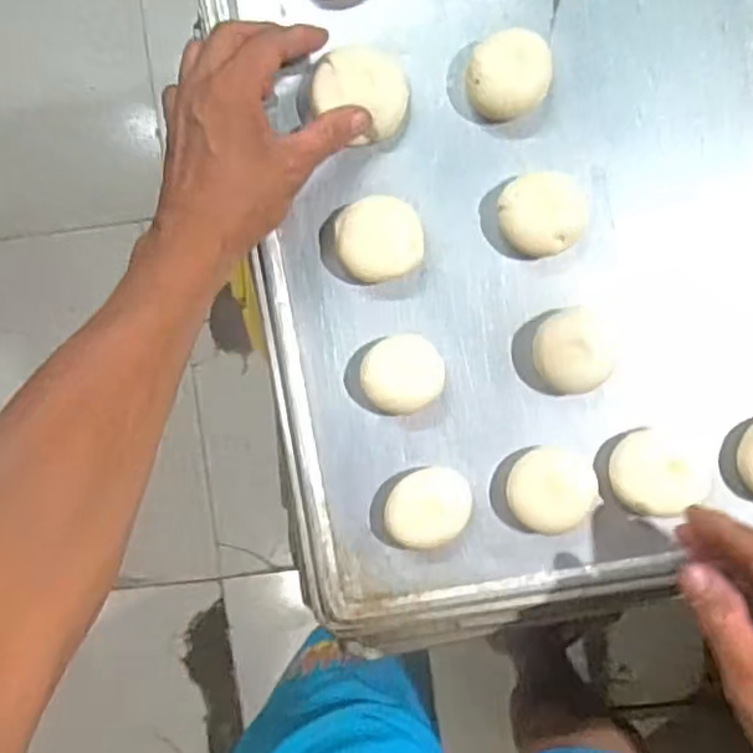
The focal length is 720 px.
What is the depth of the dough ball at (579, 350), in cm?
42.9
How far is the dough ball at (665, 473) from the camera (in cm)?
42.5
